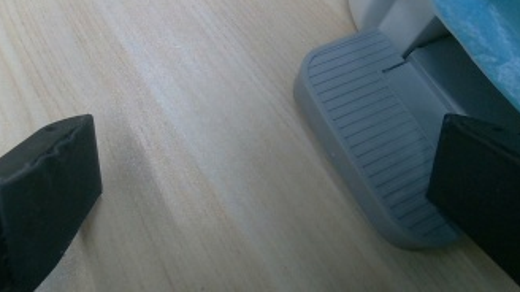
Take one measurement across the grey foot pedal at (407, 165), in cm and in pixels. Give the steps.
Real size: about 6.4 cm
Opposite edges: (331, 45), (454, 239)
Size in the image = sqrt((454 - 331)^2 + (239 - 45)^2) = 230 px
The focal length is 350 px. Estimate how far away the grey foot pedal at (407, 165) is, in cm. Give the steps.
Distance = focal length * real size / size in the image = 350 * 6.4 / 230 = 9.7 cm
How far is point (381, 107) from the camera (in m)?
0.105
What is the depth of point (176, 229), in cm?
9.7
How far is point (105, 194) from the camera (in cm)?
9.9
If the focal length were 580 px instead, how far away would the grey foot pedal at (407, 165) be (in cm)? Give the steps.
Distance = focal length * real size / size in the image = 580 * 6.4 / 230 = 16.1 cm
